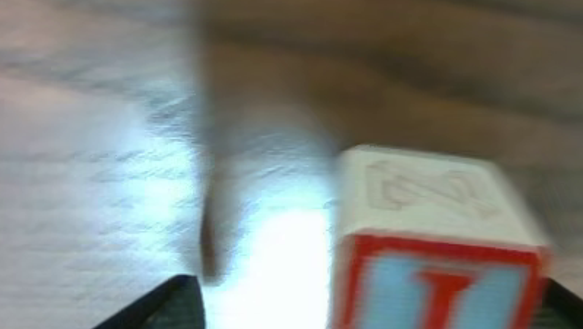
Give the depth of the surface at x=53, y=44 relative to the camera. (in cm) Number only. 9.2
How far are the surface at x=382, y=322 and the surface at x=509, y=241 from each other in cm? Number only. 2.2
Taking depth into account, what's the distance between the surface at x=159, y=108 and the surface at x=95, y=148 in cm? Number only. 1.6
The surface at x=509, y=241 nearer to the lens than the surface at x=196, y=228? yes
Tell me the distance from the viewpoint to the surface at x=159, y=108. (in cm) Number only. 9.4
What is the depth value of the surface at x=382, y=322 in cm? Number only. 7.0
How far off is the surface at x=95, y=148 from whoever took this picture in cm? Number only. 9.9
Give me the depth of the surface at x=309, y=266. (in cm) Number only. 10.5
